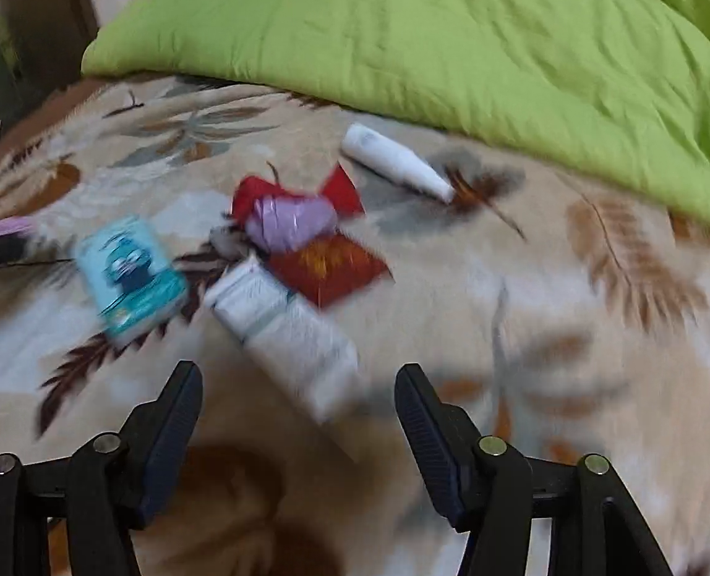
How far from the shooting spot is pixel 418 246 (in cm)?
25.3

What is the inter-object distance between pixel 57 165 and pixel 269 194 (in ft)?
0.923

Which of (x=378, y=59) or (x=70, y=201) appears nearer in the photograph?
(x=70, y=201)

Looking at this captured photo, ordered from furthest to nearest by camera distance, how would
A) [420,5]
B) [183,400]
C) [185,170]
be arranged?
1. [420,5]
2. [185,170]
3. [183,400]

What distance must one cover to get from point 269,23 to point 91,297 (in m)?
0.357

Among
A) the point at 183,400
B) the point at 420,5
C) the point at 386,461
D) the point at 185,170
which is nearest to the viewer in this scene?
the point at 183,400

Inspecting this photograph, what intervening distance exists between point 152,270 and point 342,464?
151 millimetres

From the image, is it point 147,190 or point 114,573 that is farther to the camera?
point 147,190

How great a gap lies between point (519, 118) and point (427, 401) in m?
0.323

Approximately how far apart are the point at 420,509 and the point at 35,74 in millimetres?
1119

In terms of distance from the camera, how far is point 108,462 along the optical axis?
62 mm

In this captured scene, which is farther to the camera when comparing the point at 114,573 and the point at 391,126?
the point at 391,126

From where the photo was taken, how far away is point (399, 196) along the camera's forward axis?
0.939ft

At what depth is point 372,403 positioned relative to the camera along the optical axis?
185 millimetres

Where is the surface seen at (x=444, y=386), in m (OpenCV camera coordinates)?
(0.048, 0.051, 0.192)

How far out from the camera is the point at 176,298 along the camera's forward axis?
20.1cm

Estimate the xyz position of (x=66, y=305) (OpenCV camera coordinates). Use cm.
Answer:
(-19.1, 1.4, 20.1)

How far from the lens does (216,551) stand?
0.426 ft

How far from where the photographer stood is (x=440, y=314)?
0.219 metres

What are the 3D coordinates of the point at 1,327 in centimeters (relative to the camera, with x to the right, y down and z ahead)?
(-25.0, 3.3, 18.4)

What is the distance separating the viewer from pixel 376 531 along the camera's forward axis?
0.144 meters

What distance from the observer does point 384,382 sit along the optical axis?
0.632 ft

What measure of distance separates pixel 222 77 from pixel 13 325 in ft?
1.203
